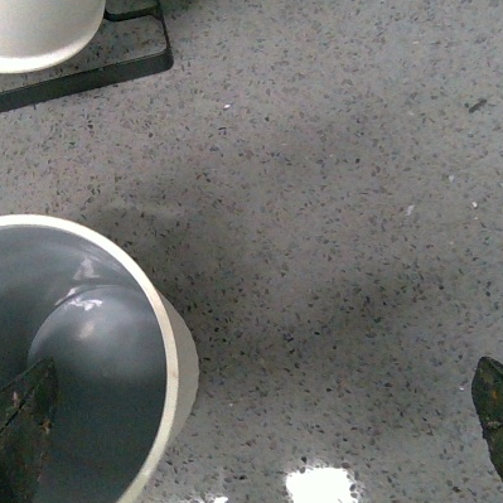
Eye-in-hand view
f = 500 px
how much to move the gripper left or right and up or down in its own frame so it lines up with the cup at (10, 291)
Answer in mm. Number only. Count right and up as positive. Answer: [-77, -25]
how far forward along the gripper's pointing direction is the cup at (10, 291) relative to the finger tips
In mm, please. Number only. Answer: 65
